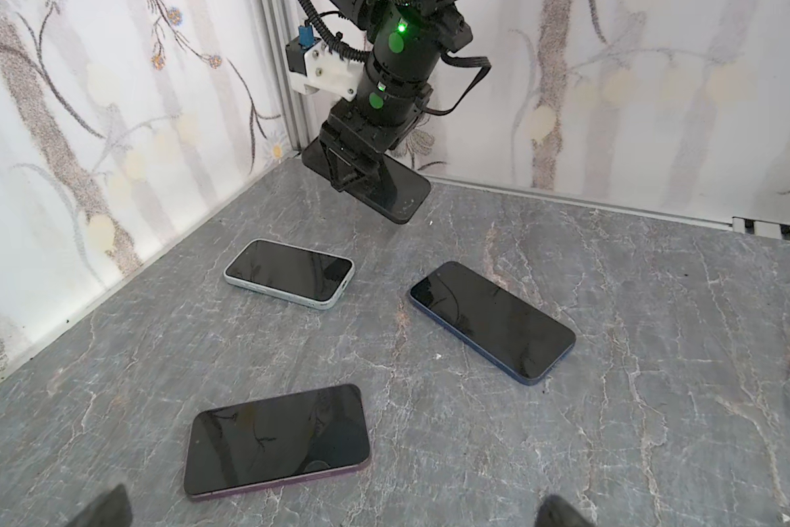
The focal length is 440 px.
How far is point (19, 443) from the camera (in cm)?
40.3
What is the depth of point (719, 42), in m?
0.463
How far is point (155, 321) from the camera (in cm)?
50.1
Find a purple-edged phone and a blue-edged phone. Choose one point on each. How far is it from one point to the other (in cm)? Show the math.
Purple-edged phone: pixel (291, 437), depth ≈ 35.5 cm
Blue-edged phone: pixel (510, 331), depth ≈ 40.0 cm
Offset in the image plane ≈ 20.8 cm
Depth offset = 40.0 - 35.5 = 4.5 cm
Straight-line distance = √(offset in the image plane² + depth offset²) = √(20.8² + 4.5²) = 21.3 cm
